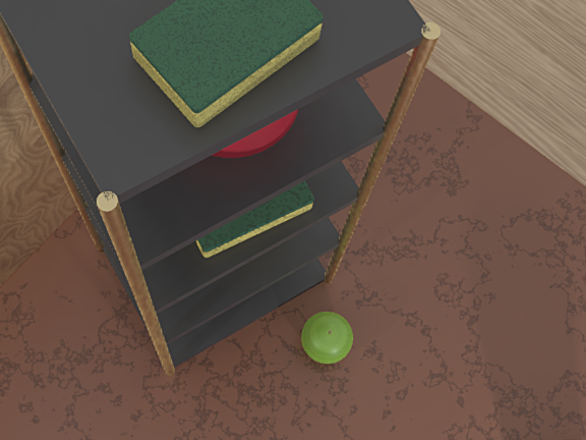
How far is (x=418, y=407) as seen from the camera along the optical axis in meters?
1.11

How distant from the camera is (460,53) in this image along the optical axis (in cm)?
198.2

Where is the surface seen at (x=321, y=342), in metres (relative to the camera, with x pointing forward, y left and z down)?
(1.074, -0.034, 0.143)

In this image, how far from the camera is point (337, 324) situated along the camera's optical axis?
1082 millimetres

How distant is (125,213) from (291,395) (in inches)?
19.52

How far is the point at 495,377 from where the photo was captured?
1131 millimetres

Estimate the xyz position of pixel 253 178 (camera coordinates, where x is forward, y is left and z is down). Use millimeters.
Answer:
(692, 30, -31)

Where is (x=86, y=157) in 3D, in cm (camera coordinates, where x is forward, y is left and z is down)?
(52.8, 11.9, -3.6)

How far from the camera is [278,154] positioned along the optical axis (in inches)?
27.55

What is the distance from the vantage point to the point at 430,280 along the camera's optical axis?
116.3cm

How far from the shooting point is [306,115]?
0.71m

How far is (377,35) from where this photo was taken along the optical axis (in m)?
0.57

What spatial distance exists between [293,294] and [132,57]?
619mm

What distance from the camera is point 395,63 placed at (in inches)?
49.44
